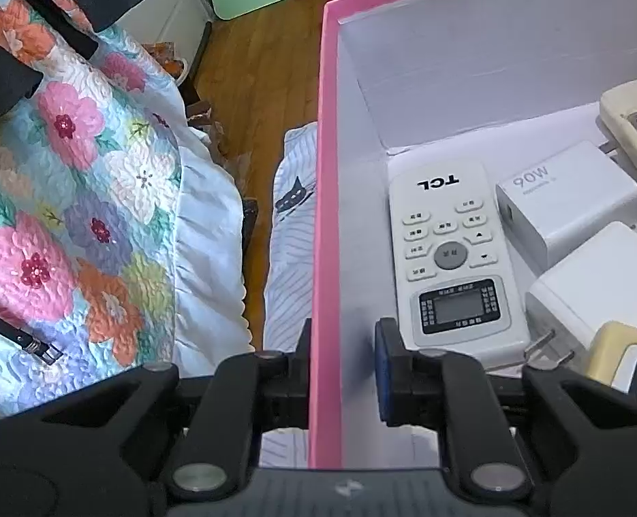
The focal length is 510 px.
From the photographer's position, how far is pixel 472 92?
10.81 inches

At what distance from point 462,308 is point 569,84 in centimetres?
16.1

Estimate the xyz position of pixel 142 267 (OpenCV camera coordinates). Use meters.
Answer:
(-0.319, 0.020, 0.889)

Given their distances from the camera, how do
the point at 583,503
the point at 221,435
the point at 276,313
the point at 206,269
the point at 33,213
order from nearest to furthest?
the point at 583,503 < the point at 221,435 < the point at 276,313 < the point at 33,213 < the point at 206,269

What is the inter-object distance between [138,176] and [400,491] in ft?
3.09

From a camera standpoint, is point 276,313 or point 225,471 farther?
point 276,313

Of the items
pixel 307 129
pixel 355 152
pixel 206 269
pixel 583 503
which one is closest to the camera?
pixel 583 503

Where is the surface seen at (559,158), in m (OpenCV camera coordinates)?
(0.116, -0.047, 0.223)

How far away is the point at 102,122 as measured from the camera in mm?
857

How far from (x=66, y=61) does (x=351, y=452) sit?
2.963 feet

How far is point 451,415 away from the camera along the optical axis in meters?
0.08

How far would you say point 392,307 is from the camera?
21.6 cm

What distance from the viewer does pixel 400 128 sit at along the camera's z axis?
0.975 feet

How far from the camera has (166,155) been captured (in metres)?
0.96

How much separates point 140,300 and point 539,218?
2.486 ft

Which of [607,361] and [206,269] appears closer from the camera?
[607,361]

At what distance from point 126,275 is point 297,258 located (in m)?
0.64

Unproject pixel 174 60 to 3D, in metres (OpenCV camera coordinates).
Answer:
(-0.461, -0.612, 1.469)

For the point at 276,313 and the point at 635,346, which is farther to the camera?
the point at 276,313

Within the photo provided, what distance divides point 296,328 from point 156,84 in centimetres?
93.3

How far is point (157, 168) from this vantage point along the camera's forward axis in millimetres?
939

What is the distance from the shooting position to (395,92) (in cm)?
27.8

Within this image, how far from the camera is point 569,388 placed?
7.9 cm
